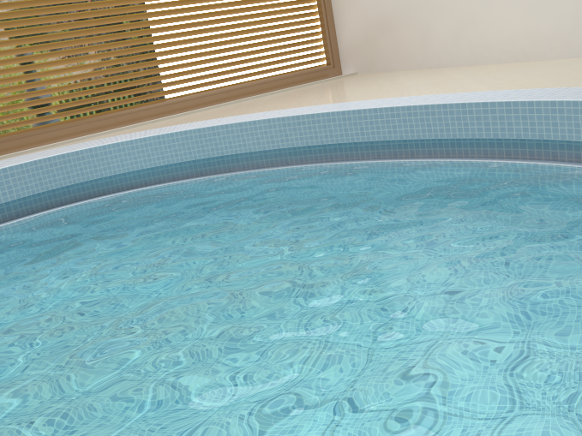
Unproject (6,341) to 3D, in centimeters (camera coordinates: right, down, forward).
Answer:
(-98, 43, 270)

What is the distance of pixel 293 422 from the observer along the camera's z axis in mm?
1799

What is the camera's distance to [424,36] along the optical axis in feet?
23.5

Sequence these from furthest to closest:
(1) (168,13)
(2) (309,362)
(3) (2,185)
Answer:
(1) (168,13) > (3) (2,185) > (2) (309,362)

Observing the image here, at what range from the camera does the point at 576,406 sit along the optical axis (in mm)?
1637

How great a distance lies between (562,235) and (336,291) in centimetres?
88

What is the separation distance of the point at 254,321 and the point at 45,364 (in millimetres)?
657

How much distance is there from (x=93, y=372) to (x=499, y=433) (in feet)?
4.09

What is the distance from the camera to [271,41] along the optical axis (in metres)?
7.80

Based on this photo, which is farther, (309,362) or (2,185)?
(2,185)

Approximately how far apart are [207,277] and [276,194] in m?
1.31

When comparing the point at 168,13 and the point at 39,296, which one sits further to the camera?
the point at 168,13

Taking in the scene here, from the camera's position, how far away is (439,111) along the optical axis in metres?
4.24

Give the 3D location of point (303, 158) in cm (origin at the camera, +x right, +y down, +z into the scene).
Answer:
(8, -39, 496)

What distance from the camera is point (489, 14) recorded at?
6570 millimetres

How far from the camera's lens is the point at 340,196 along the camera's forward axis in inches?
154

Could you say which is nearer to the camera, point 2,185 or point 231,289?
point 231,289

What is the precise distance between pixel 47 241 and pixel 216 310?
1.78 meters

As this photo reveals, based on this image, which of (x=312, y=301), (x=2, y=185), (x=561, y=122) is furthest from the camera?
(x=2, y=185)

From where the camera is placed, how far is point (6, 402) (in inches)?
86.9

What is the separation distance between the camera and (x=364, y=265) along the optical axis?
2.81 meters

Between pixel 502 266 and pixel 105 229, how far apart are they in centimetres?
232

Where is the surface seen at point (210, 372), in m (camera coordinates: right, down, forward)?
(-0.23, 0.43, 2.15)
